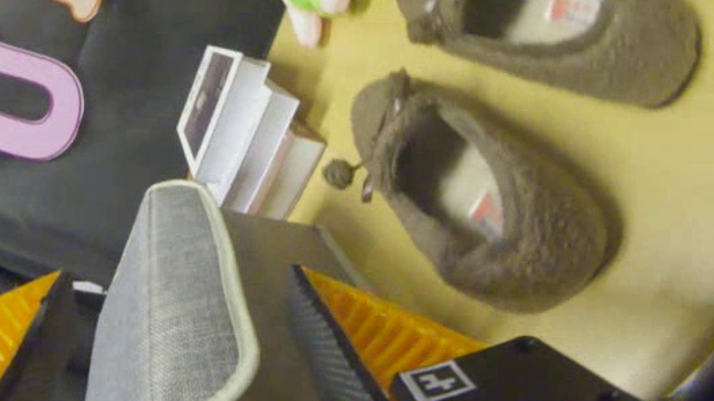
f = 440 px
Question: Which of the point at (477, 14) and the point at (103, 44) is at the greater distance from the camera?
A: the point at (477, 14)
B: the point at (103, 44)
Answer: B

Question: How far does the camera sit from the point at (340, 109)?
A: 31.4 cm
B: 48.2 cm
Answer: B

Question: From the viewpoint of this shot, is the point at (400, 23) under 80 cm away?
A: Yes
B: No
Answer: A

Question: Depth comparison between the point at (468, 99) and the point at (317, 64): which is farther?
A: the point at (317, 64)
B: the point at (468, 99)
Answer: A

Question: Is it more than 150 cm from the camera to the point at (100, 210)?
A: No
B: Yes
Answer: A

